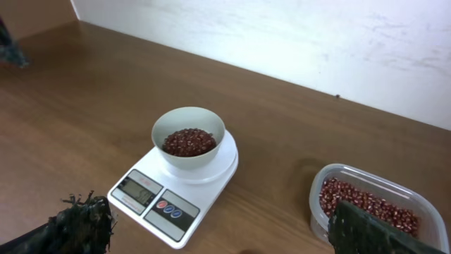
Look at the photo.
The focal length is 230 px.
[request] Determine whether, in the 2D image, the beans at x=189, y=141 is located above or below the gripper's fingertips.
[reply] above
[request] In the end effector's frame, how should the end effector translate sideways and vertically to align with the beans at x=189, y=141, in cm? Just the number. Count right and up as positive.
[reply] [-6.3, -12.2]
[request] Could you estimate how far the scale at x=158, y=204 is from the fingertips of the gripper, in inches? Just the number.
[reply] 11.5
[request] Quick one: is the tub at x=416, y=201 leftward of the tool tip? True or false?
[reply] false
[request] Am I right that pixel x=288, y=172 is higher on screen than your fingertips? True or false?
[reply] true
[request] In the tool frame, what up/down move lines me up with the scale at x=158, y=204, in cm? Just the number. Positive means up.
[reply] -18.6
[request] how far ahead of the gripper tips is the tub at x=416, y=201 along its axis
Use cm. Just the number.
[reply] 17.8
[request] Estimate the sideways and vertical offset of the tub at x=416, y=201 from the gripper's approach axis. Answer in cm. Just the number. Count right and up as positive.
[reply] [27.1, -15.8]
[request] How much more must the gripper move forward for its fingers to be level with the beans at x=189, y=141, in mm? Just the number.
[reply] 287
